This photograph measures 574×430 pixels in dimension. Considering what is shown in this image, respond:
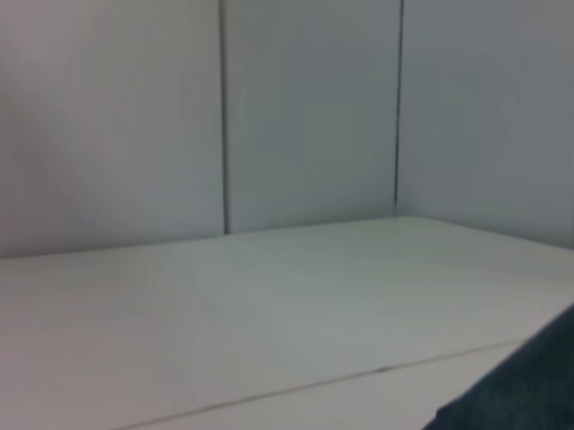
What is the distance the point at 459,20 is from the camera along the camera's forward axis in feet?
3.293

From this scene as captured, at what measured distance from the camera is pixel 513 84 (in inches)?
36.60

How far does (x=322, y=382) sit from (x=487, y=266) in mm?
390

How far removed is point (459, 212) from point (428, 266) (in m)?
0.328

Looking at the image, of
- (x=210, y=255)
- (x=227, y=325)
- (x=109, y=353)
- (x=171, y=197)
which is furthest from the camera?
(x=171, y=197)

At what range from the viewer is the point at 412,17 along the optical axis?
1083 millimetres

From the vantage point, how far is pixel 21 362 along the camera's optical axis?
47.0 cm

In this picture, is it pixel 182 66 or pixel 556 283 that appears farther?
pixel 182 66

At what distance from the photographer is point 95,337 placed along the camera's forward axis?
1.715 feet

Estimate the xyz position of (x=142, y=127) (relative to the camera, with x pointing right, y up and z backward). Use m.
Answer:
(-0.220, 0.133, -0.902)

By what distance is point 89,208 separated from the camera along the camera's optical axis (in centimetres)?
88.5

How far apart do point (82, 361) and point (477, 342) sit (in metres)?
0.317

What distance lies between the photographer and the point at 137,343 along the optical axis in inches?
19.85

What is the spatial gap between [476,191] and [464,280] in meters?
0.369

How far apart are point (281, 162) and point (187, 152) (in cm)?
17.1

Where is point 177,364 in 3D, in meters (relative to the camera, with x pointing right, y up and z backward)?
(-0.085, -0.116, -0.457)

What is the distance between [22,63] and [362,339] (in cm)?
61.6

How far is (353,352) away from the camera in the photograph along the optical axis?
0.474m

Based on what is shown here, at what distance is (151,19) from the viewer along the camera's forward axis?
883 millimetres

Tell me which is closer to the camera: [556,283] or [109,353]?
[109,353]

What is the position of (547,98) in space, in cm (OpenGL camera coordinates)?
(38.0, 17.0, -88.4)

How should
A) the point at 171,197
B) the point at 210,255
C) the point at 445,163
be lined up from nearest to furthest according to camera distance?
1. the point at 210,255
2. the point at 171,197
3. the point at 445,163
